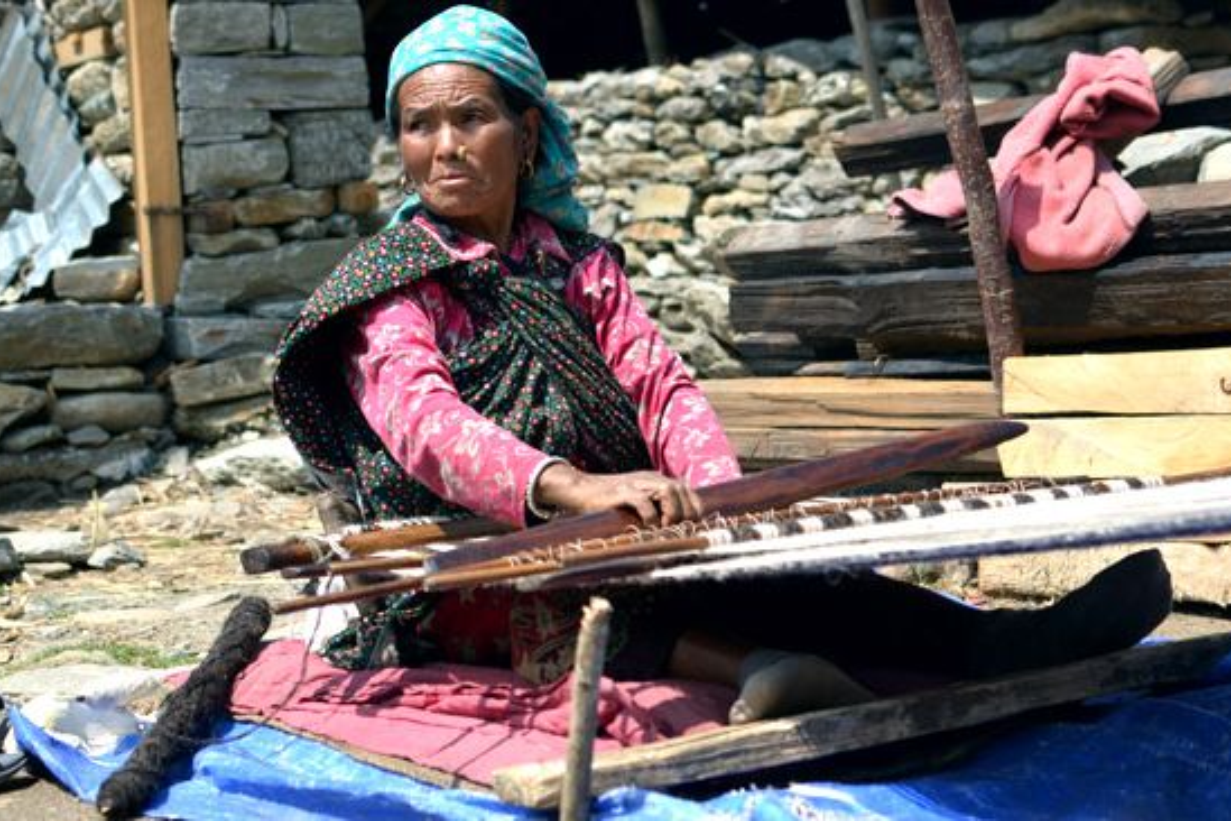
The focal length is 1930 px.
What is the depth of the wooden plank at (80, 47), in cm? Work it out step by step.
Edge pixels: (53, 54), (113, 39)
True size ≈ 29.5 cm
Size in pixels = sqrt((113 - 53)^2 + (54 - 39)^2) = 62 px
Depth = focal length * true size / size in pixels = 1930 * 29.5 / 62 = 918.3 cm
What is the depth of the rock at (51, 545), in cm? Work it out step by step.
Edge pixels: (11, 545), (94, 547)
True size ≈ 30.9 cm
Size in pixels = sqrt((94 - 11)^2 + (547 - 545)^2) = 83 px
Depth = focal length * true size / size in pixels = 1930 * 30.9 / 83 = 718.5 cm
